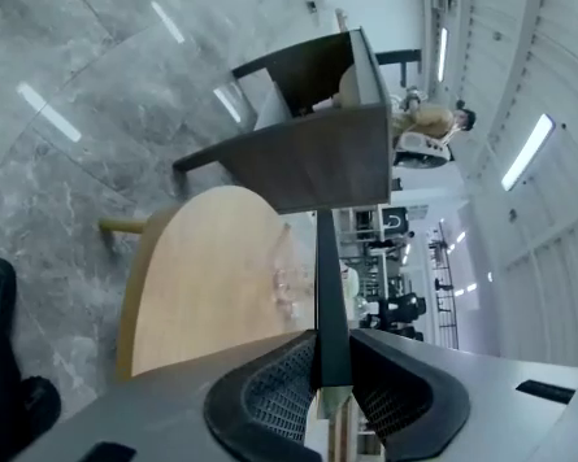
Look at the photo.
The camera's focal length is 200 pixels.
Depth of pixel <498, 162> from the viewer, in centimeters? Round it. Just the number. 198
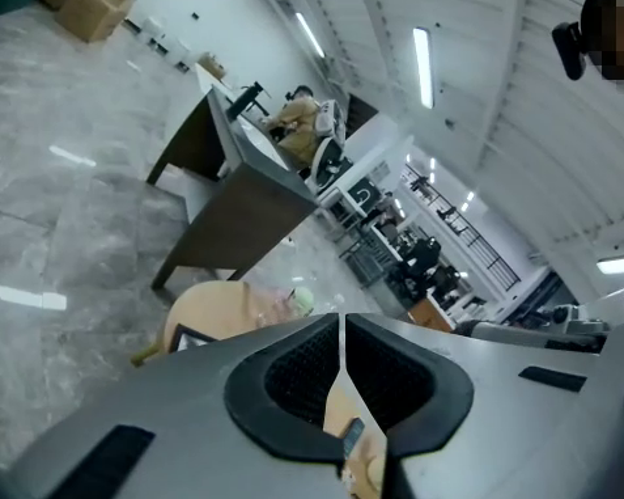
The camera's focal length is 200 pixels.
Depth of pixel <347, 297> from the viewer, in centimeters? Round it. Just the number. 236
